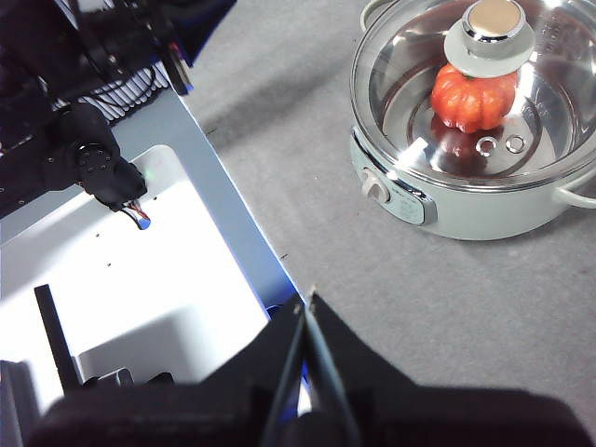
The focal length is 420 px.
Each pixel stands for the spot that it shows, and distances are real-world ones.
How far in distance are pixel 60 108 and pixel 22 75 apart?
0.057 metres

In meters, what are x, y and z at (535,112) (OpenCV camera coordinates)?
(0.246, -0.118, 0.453)

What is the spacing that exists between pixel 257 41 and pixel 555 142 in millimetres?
432

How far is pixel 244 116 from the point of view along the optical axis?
23.28 inches

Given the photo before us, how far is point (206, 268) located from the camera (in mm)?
512

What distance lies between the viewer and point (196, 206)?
549 mm

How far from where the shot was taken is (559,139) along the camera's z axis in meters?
0.434

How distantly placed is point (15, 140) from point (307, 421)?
1.358ft

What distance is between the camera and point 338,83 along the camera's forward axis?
1.888 feet

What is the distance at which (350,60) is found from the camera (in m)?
0.585

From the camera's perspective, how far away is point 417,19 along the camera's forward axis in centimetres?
43.6

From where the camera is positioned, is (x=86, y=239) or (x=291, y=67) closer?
(x=86, y=239)

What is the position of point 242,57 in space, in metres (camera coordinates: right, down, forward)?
(-0.095, -0.248, 0.634)

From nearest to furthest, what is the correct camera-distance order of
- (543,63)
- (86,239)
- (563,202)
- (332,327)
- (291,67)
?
(332,327) → (563,202) → (543,63) → (86,239) → (291,67)

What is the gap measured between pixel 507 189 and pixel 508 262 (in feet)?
0.439

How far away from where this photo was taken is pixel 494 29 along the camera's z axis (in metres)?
0.326

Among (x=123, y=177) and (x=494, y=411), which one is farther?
(x=123, y=177)

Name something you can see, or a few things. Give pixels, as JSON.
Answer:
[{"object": "glass lid", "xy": [484, 93]}]
